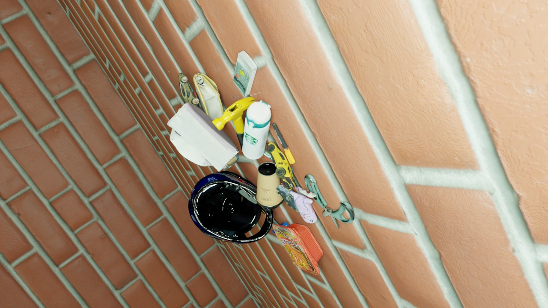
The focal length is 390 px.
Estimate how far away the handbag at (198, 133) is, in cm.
113.1
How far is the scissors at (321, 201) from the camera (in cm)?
99.0
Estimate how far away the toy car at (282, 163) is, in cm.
104.6
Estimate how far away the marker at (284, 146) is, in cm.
101.9
